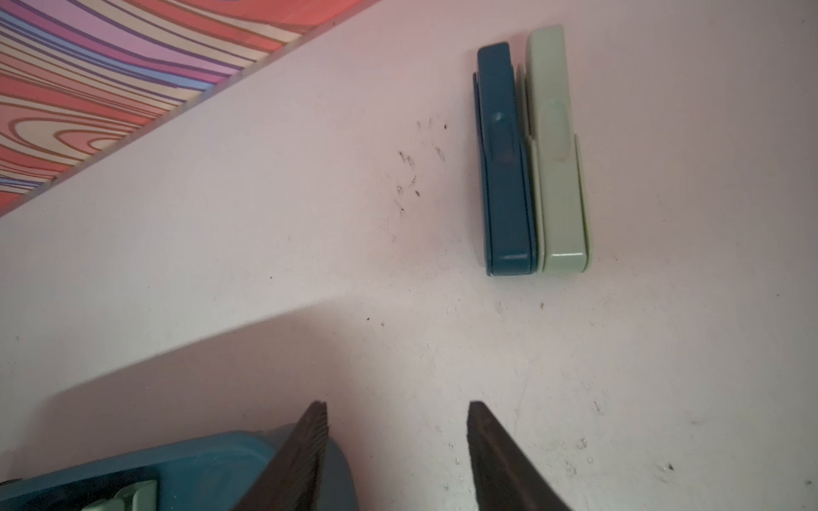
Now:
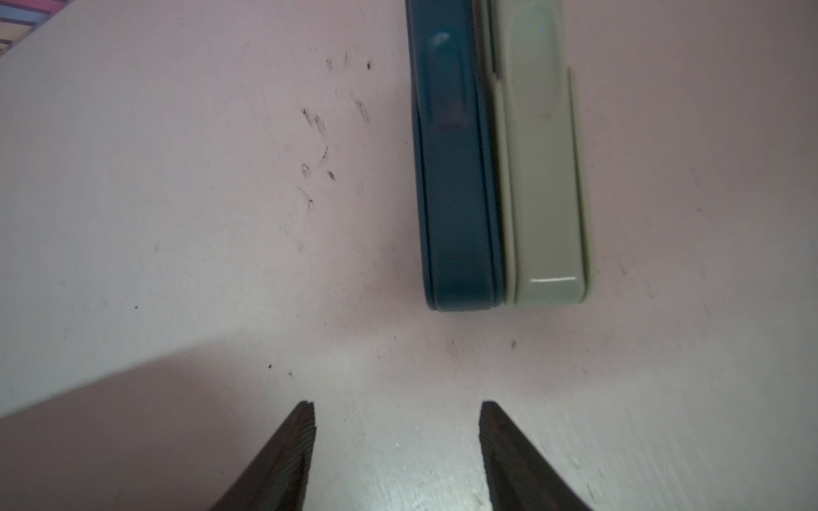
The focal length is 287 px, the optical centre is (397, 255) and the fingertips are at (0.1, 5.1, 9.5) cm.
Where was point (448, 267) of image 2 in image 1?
[502, 247]
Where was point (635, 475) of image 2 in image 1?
[627, 395]
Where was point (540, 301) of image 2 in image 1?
[558, 269]
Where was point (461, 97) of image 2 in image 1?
[511, 148]
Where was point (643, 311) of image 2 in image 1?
[628, 284]
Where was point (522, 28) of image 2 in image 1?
[547, 113]
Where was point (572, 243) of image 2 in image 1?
[578, 234]
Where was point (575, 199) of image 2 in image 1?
[580, 208]
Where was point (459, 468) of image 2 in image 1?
[502, 390]
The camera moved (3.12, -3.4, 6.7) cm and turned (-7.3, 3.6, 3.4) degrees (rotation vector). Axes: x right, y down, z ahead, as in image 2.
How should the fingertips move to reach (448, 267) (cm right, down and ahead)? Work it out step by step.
In image 1: (502, 247)
Lens distortion: small
With the camera's turn undone = (502, 247) rotated by (7.3, -3.6, -3.4) degrees = (481, 205)
Disparity in y = 205 - 267 = -62 px
Pixels from centre = 205 - 255 = -50 px
Depth = (focal length * move down - pixels from centre * move ahead) / disparity = (287 * (-3.4) - (-50) * 6.7) / (-62) = (-975.8 - (-335)) / (-62) = -640.8 / (-62) = 10.3 cm
Right of the camera = (x - centre x) * depth / focal length = (448 - 397) * 10.3 / 287 = 1.8 cm
Down from the camera = (y - centre y) * depth / focal length = (267 - 255) * 10.3 / 287 = 0.4 cm
Offset = (right, down, depth) - fingertips = (1.8, 0.4, 10.3) - (0.1, 5.1, 9.5) = (1.7, -4.7, 0.8) cm
Between the fingers? no
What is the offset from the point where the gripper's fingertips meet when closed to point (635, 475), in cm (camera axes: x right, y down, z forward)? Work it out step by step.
In image 1: (627, 395)
Lens distortion: small
With the camera's turn undone = (627, 395) rotated by (7.3, -3.6, -3.4) degrees = (595, 335)
Disparity in y = 335 - 475 = -140 px
Pixels from centre = 335 - 255 = 80 px
Depth = (focal length * move down - pixels from centre * move ahead) / disparity = (287 * (-3.4) - 80 * 6.7) / (-140) = (-975.8 - 536) / (-140) = -1511.8 / (-140) = 10.8 cm
Right of the camera ~ 9.0 cm
Down from the camera ~ 7.8 cm
Offset = (right, down, depth) - fingertips = (9.0, 7.8, 10.8) - (0.1, 5.1, 9.5) = (8.9, 2.7, 1.3) cm
Between the fingers? no
